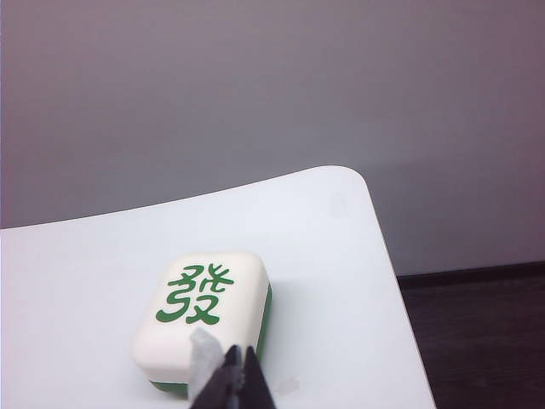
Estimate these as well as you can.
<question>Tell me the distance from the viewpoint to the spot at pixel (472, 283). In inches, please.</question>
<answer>Close to 46.7 in.</answer>
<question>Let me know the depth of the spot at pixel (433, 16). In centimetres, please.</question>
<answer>67.0 cm from the camera.</answer>
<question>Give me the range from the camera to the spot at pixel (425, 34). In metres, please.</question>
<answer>It's about 0.690 m away.</answer>
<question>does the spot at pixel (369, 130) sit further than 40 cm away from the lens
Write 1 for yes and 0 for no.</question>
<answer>1</answer>
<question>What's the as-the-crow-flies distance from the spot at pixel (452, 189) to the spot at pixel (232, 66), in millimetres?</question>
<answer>593 mm</answer>
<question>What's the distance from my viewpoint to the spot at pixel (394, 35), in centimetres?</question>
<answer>Depth: 69.2 cm.</answer>
